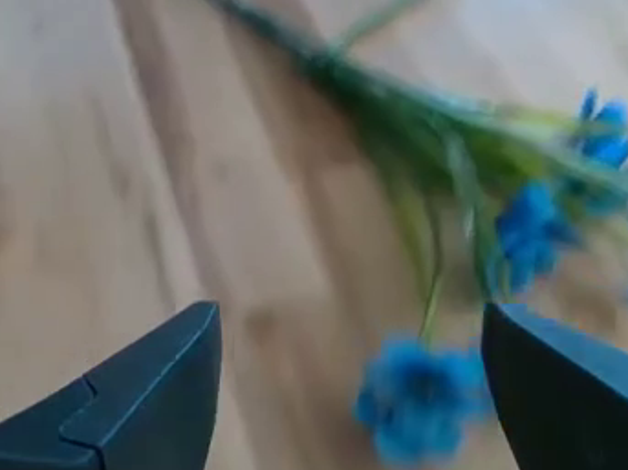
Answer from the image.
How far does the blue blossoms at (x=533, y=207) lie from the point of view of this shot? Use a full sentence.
The scene depth at the blue blossoms at (x=533, y=207) is 21.2 cm.
